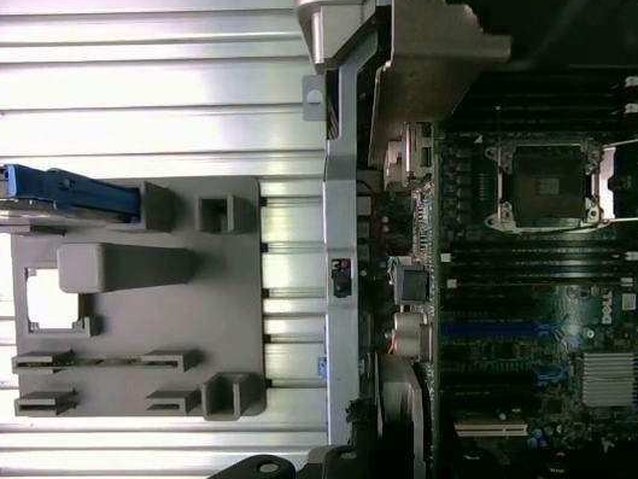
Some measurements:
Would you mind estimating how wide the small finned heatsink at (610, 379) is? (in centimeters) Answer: around 4.4 centimeters
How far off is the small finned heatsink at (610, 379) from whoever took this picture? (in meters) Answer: around 0.386 meters
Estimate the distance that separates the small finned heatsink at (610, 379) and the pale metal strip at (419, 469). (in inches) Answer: around 12.8 inches
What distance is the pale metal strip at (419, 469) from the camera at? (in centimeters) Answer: around 11.8 centimeters
